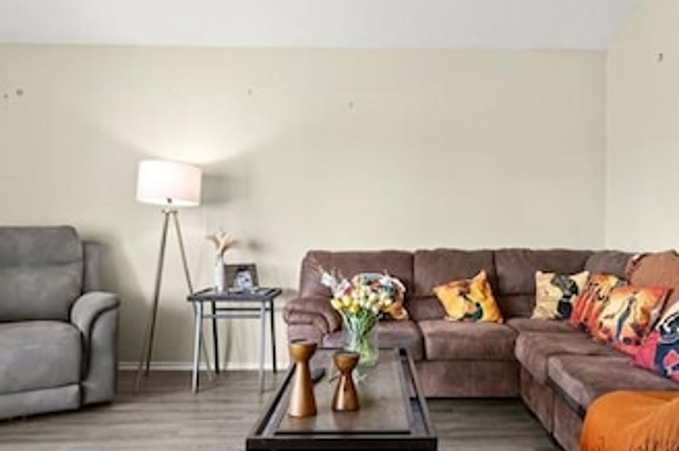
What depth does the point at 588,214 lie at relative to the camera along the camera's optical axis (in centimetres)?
429

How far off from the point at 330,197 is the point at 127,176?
4.99ft

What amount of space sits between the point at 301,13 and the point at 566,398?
3.01 meters

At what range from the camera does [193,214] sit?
4466mm

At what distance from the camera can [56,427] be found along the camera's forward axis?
329 cm

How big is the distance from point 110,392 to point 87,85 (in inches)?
91.0

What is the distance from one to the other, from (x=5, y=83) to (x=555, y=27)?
4087mm

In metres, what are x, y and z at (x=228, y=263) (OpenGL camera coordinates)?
(-0.81, -0.28, -4.40)

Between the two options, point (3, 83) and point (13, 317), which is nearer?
point (13, 317)

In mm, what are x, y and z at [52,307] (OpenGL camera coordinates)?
(-1795, -516, -3849)

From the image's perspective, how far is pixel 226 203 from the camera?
4.45m

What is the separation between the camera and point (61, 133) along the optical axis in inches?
178

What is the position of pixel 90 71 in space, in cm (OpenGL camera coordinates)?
(-184, 116, -450)

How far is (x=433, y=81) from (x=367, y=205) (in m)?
1.09

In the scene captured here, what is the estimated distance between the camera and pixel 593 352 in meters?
2.78

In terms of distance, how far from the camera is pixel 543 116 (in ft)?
14.2

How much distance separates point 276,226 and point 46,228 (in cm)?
152

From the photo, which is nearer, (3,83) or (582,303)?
(582,303)

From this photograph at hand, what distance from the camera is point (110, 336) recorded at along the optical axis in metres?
3.55

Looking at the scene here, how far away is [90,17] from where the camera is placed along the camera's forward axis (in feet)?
13.7

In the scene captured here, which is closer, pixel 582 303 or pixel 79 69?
pixel 582 303
